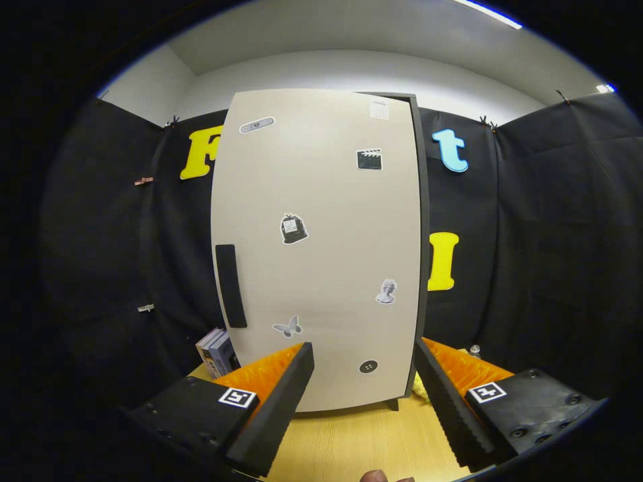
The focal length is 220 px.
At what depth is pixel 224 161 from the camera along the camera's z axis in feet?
0.963

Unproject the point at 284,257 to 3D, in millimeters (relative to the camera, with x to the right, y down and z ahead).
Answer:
(-53, 27, 314)

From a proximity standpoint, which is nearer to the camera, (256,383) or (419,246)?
(256,383)

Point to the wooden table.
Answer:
(356, 440)

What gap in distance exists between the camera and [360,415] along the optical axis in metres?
0.447

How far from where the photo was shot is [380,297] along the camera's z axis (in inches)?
13.31

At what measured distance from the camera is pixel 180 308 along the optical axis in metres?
0.795

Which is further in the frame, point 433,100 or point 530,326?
point 433,100

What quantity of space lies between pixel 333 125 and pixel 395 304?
354 millimetres

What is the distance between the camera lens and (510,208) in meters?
0.836

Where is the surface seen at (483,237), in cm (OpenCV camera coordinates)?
(84.0, -3.3, 93.2)

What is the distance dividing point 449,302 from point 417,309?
2.690ft

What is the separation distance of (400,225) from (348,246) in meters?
0.094

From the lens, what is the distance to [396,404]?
0.461 meters

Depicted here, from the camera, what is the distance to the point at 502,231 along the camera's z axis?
89.3 centimetres

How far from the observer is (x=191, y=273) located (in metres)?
0.824

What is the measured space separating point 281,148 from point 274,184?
0.217ft

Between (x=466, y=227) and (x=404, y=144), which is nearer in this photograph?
(x=404, y=144)
